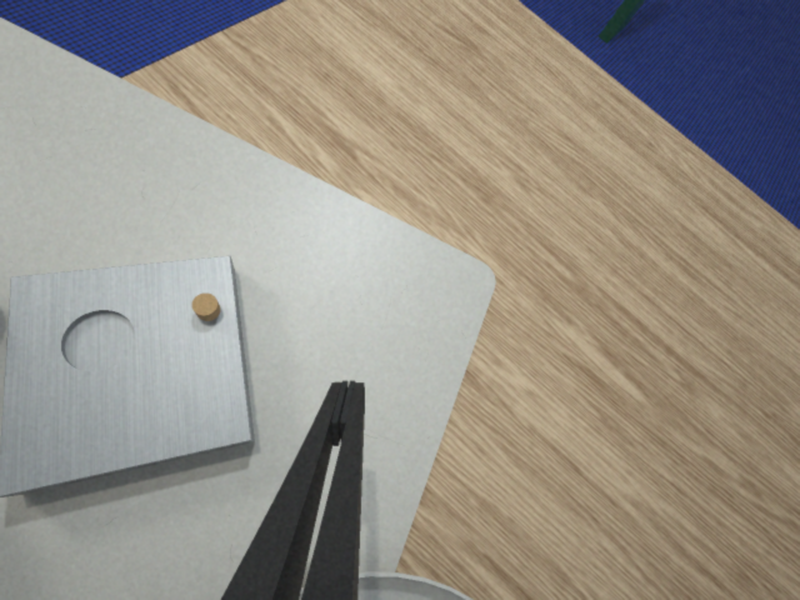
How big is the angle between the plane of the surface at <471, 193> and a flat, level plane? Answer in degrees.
approximately 0°
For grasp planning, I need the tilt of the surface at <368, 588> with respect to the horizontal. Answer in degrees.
approximately 27°
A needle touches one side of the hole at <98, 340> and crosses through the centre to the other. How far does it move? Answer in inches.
approximately 1.2 inches
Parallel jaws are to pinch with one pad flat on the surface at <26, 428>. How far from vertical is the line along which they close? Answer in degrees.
approximately 0°
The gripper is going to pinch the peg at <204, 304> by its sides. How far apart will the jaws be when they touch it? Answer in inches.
approximately 0.5 inches
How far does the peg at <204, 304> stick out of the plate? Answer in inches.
approximately 0.4 inches
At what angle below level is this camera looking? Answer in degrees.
approximately 65°
